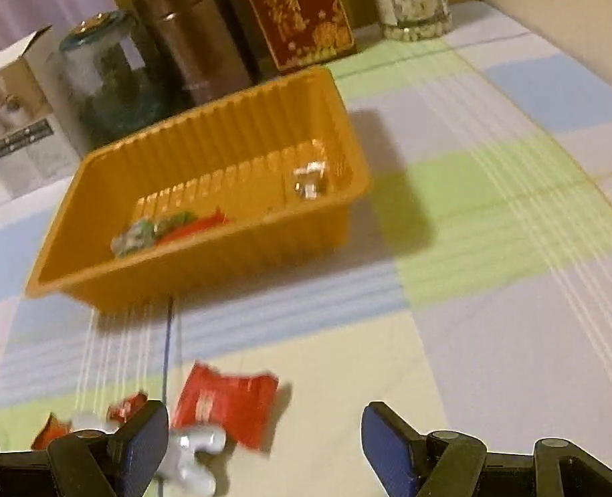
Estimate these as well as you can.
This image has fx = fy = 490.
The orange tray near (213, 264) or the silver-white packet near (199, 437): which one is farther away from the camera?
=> Comparing how far the orange tray near (213, 264) and the silver-white packet near (199, 437) are from the camera, the farther is the orange tray.
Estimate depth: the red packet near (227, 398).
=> The camera sees the red packet near (227, 398) at a depth of 27.7 cm.
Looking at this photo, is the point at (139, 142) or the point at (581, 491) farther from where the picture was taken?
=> Ranking the point at (139, 142) and the point at (581, 491) by depth, the farther comes out as the point at (139, 142).
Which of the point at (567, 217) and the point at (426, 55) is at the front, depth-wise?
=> In the comparison between the point at (567, 217) and the point at (426, 55), the closer to the camera is the point at (567, 217).
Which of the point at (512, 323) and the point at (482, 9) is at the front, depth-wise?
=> Measured from the camera, the closer of the point at (512, 323) and the point at (482, 9) is the point at (512, 323).
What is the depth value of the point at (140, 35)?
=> From where the picture was taken, the point at (140, 35) is about 56.8 cm away.
